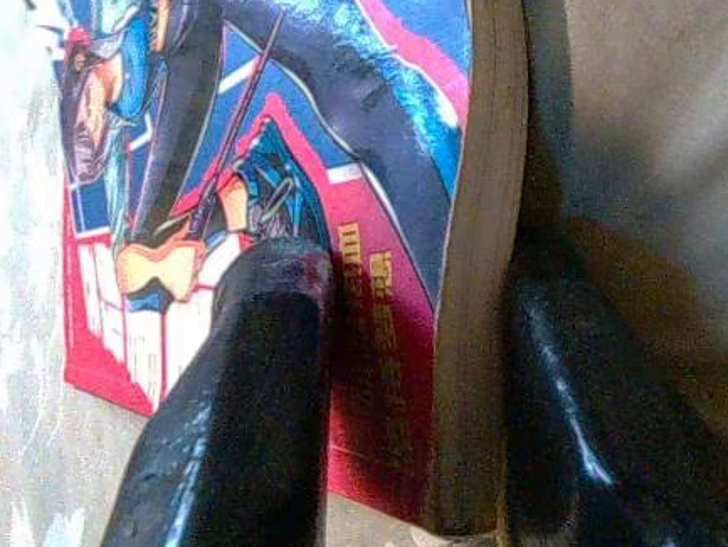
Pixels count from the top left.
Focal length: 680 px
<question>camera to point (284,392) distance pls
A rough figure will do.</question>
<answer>0.06 meters</answer>
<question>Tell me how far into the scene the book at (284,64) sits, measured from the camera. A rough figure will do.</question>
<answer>0.12 meters</answer>
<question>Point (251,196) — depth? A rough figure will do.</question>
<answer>0.13 meters</answer>
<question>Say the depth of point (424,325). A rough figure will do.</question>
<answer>0.09 meters</answer>
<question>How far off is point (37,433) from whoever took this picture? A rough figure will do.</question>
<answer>0.34 meters</answer>
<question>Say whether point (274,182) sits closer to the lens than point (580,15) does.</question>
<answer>No</answer>
